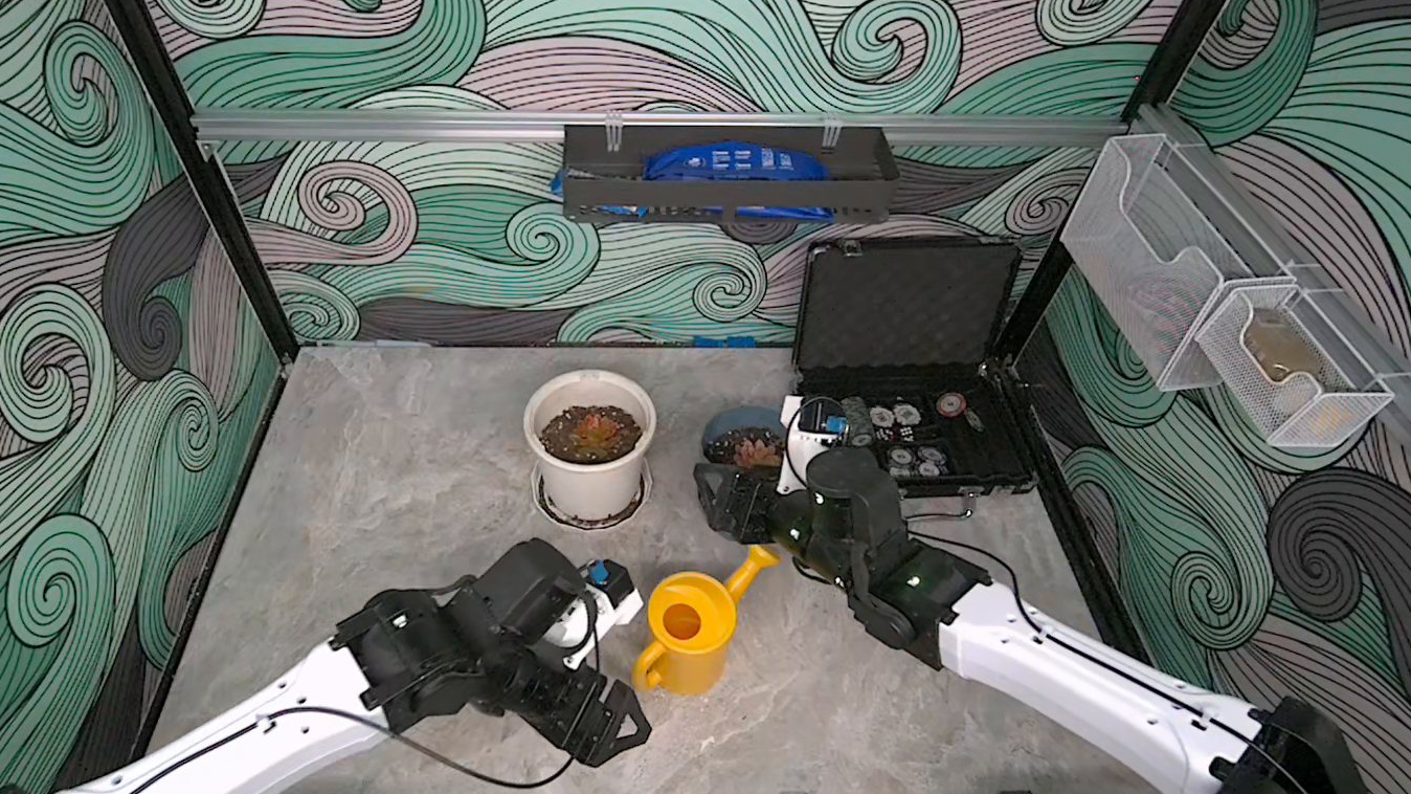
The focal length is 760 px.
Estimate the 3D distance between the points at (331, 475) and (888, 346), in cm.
83.0
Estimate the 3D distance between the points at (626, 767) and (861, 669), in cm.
29.9
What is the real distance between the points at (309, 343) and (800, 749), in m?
0.96
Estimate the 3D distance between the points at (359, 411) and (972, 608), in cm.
89.5
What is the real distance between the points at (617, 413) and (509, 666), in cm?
49.8
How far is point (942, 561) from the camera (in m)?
0.60
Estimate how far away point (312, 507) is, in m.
1.04
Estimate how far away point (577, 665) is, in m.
0.62
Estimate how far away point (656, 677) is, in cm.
86.3
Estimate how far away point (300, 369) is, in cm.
120.4
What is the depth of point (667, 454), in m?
1.11
